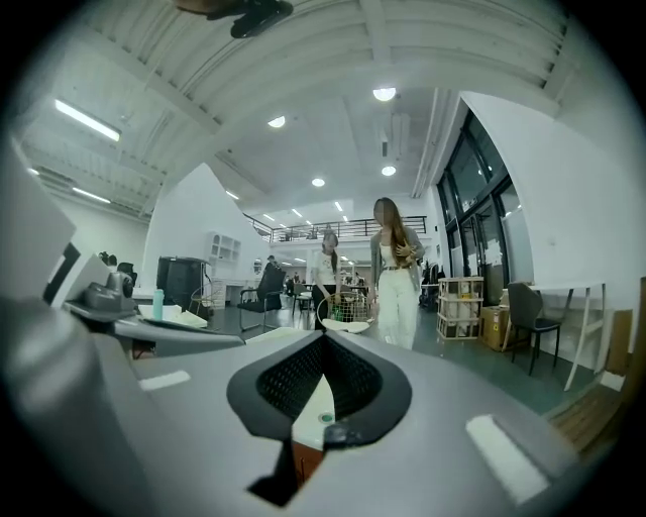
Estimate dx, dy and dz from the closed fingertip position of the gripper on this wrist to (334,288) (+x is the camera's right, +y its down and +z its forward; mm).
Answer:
(115, 338, 1677)

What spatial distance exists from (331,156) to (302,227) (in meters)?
3.489

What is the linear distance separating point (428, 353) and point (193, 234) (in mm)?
4675

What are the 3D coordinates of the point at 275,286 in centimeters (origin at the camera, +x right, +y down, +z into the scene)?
(-76.5, 46.8, 222.0)

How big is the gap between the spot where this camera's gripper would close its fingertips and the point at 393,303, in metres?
1.284

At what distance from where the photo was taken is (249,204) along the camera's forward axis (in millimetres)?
6432

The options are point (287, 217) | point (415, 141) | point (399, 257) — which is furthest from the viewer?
point (287, 217)

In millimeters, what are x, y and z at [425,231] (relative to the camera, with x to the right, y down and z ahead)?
(3769, -895, 5126)

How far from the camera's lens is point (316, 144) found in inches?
167.80

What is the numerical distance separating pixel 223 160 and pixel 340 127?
174.61 inches

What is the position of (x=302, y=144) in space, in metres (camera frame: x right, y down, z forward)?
(-0.751, -3.572, 4.267)

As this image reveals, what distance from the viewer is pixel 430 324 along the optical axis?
95.59 inches

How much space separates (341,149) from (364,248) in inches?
144.88

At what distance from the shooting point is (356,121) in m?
3.378

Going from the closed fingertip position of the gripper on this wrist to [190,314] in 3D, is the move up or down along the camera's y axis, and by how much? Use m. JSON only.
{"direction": "down", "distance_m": 0.427}

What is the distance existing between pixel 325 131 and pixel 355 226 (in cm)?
372.0

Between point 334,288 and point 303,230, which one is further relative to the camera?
point 303,230

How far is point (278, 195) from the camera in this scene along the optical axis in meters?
6.669

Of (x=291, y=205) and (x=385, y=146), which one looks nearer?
(x=385, y=146)

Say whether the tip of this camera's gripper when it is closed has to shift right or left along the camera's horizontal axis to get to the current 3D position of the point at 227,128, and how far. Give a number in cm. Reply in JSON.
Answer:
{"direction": "left", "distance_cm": 107.8}

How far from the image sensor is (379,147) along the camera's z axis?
408.1 cm

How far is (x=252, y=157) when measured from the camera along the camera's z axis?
4.612m

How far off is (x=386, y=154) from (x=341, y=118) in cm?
163.1

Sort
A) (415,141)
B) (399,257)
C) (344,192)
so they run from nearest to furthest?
(399,257), (415,141), (344,192)

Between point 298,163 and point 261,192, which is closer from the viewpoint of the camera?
point 298,163

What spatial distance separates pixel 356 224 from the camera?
20.589 feet

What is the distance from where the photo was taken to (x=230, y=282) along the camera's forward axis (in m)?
3.563
